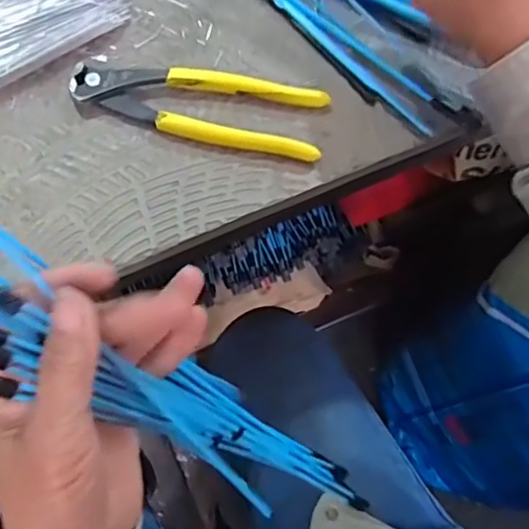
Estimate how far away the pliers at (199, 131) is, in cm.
40.0
